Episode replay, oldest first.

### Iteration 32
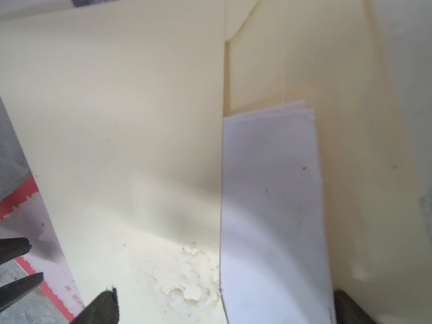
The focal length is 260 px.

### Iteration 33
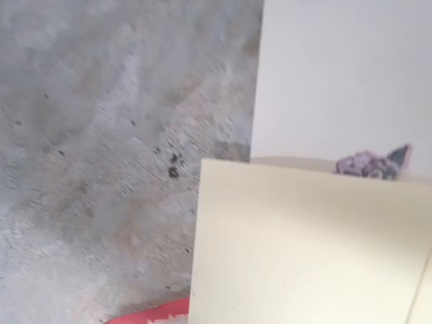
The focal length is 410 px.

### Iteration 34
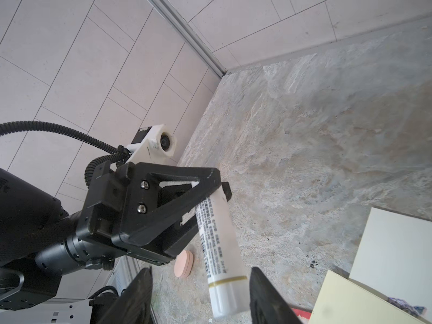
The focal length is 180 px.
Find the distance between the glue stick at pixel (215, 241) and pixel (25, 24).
Close to 69.7 centimetres.
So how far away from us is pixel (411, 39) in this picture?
Its depth is about 33.4 centimetres.
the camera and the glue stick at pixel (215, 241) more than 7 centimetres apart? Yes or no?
Yes.
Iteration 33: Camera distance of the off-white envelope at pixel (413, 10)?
Maybe 15.5 centimetres.
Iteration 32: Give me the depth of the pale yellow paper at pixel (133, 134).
Approximately 10.2 centimetres.
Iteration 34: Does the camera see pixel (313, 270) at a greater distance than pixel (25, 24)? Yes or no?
No.
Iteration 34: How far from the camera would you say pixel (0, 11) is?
41.1 centimetres or so.
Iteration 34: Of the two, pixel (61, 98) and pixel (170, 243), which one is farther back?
It's pixel (61, 98).
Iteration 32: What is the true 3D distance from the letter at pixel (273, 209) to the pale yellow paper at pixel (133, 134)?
Approximately 6.1 centimetres.
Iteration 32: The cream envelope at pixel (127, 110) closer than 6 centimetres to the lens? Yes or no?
No.
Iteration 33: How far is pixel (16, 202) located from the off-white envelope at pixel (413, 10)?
It comes to 22.8 centimetres.
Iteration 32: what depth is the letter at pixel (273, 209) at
9.8 centimetres, roughly.
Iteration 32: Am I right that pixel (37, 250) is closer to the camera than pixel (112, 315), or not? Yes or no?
No.
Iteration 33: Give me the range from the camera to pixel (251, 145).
The depth is 18.1 centimetres.
